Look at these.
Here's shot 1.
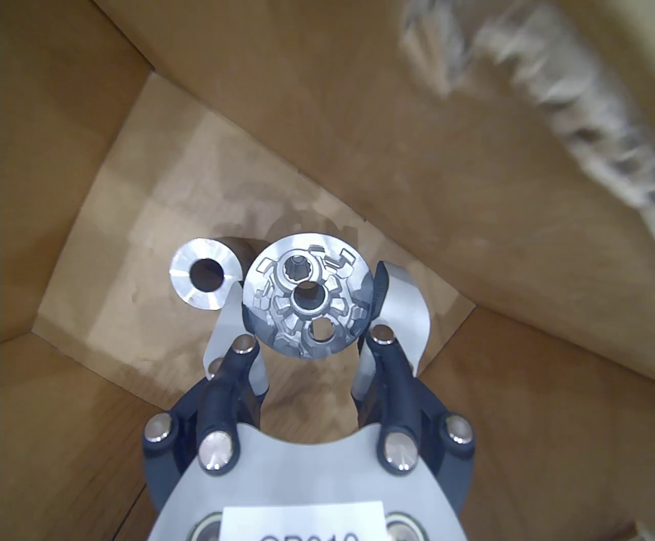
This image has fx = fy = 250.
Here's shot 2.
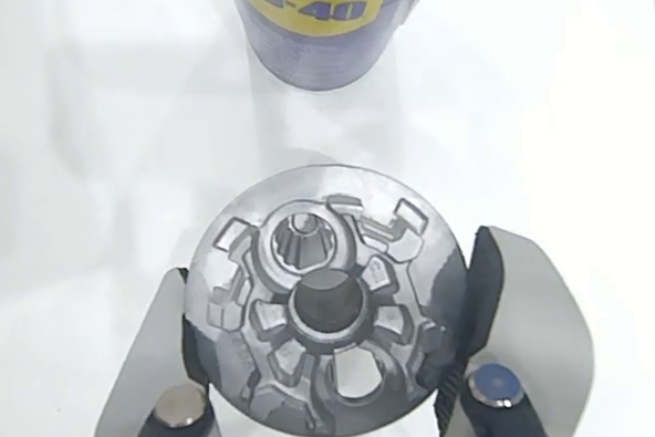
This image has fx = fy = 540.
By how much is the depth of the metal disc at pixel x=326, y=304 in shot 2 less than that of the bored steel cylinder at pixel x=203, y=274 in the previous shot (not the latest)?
3 cm

